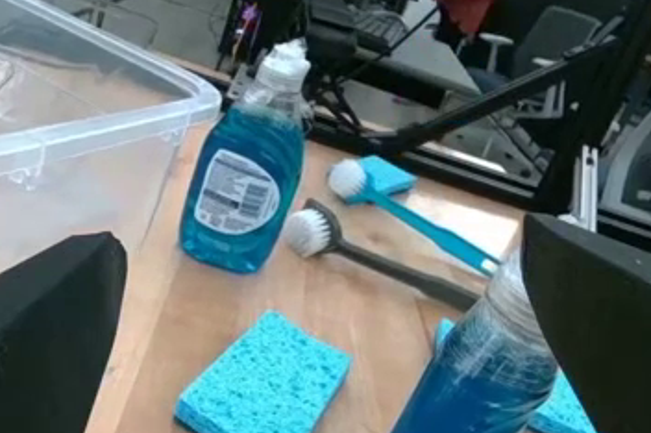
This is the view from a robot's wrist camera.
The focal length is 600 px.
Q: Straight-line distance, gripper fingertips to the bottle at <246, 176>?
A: About 30 cm.
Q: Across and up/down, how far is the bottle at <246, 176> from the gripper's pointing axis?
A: Left by 2 cm, down by 11 cm.
